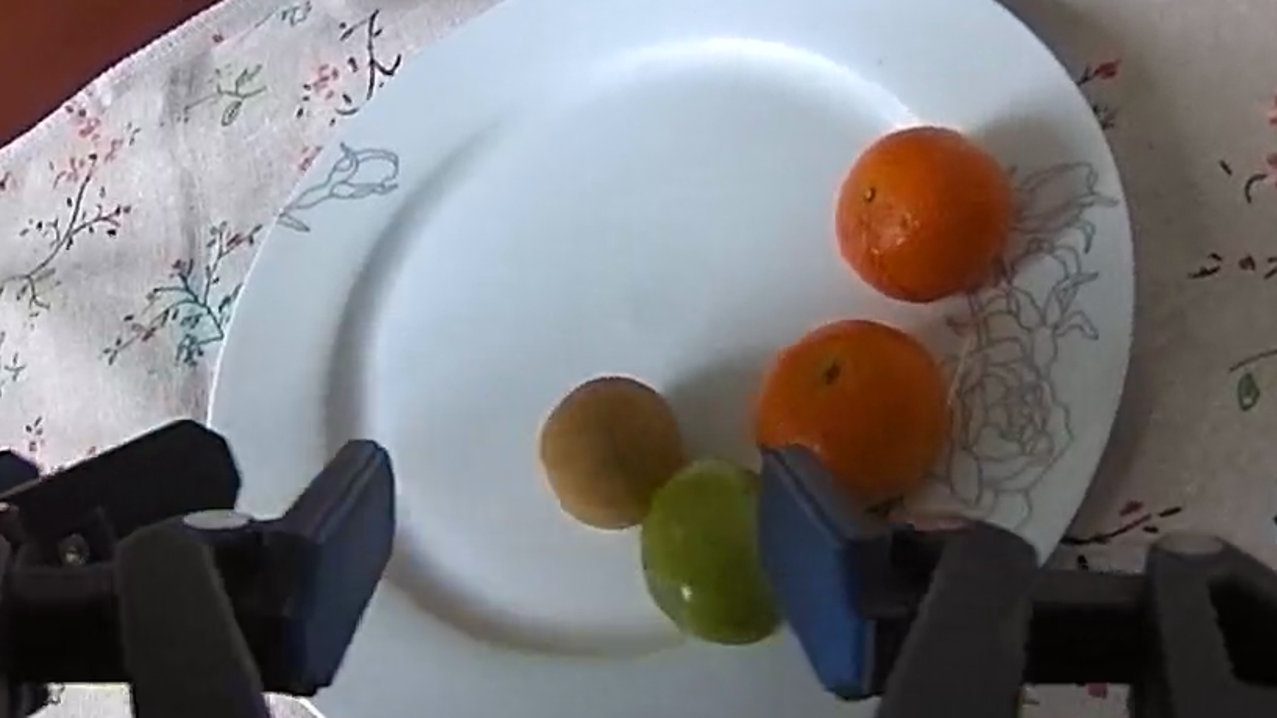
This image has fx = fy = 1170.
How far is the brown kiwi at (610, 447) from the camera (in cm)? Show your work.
True size ≈ 2.8 cm
Edges: (563, 509), (655, 390)
Size in the image = √((655 - 563)² + (509 - 390)²) = 150 px
Distance from the camera = focal length × true size / size in the image = 1170 × 2.8 / 150 = 21.8 cm
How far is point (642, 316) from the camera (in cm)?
24.4
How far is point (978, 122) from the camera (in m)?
0.225
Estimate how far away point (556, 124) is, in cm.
28.6
